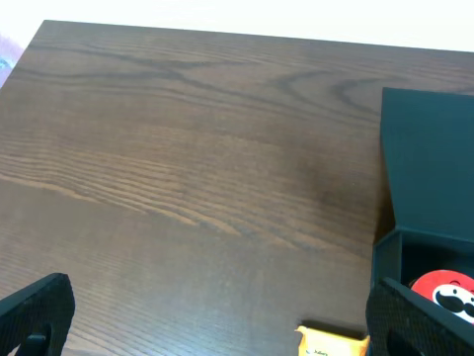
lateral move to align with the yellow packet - 11.1 cm right
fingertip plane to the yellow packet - 15.8 cm
